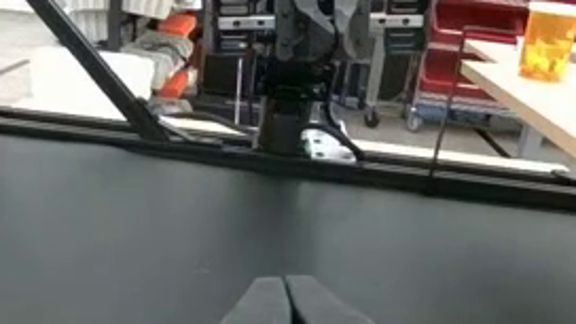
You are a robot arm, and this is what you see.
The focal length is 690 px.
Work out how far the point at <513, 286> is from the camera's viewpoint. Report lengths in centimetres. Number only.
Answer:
56.7
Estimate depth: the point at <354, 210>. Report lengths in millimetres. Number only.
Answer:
678
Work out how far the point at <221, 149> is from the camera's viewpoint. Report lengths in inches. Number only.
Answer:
29.4
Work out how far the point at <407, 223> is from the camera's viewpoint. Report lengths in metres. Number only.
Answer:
0.668
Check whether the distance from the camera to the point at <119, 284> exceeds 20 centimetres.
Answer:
yep
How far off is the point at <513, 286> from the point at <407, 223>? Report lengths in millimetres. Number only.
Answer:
128
